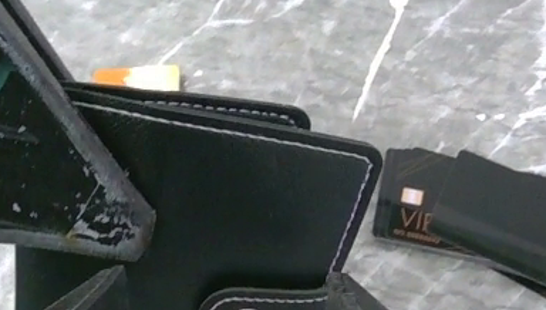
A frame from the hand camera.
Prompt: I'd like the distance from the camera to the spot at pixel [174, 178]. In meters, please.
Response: approximately 0.147 m

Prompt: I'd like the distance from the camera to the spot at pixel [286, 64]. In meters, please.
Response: approximately 0.393 m

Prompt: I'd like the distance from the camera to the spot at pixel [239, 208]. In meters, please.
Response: approximately 0.154 m

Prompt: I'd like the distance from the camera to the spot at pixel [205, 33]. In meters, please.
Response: approximately 0.403 m

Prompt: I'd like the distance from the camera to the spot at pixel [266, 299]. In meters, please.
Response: approximately 0.162 m

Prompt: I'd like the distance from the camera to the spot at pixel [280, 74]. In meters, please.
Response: approximately 0.390 m

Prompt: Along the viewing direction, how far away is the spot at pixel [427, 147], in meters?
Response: approximately 0.370 m

